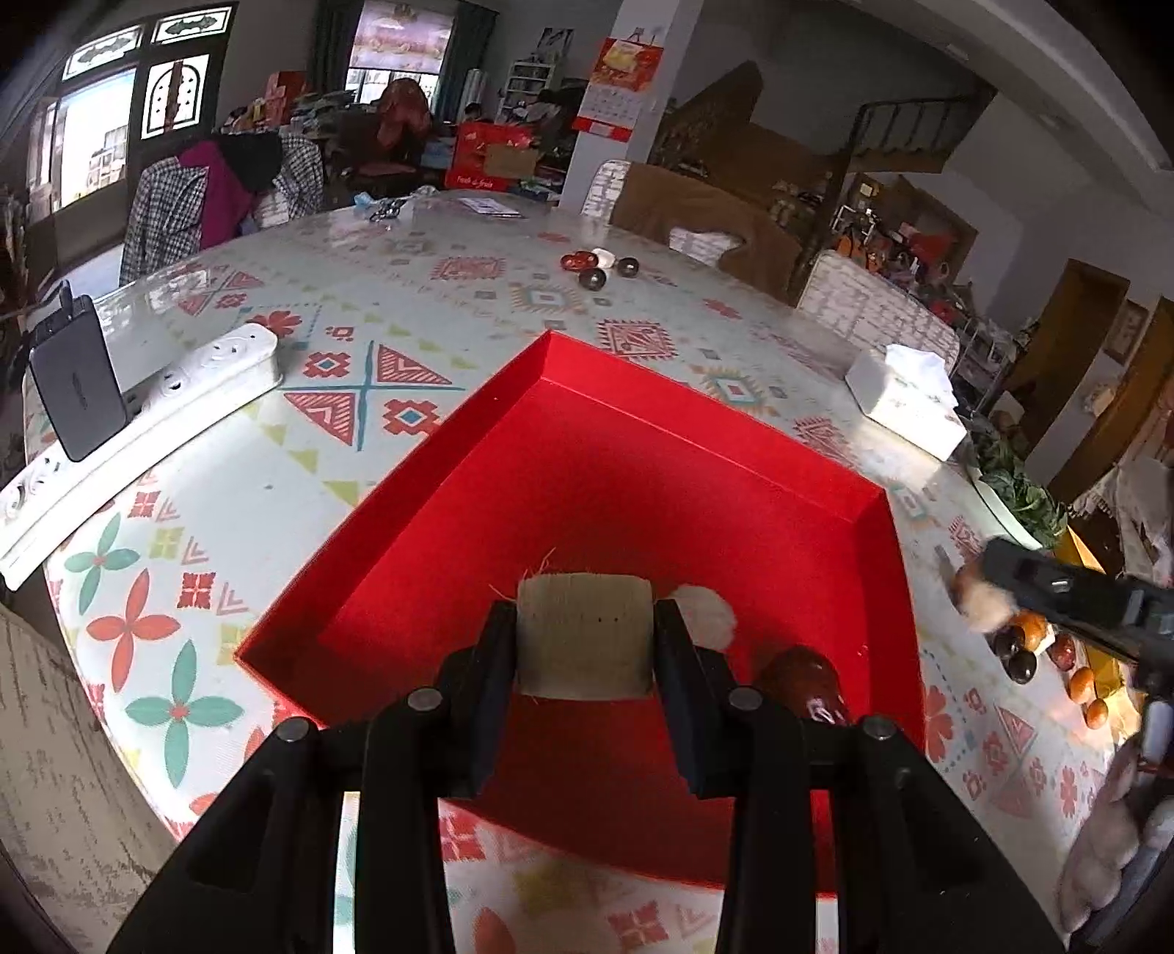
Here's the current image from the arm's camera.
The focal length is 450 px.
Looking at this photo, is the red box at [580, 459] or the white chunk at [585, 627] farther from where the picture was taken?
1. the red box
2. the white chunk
1. the red box
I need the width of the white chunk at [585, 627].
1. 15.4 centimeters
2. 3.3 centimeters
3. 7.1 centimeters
2. 3.3 centimeters
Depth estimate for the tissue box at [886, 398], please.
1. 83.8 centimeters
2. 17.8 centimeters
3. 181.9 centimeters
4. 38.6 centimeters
4. 38.6 centimeters
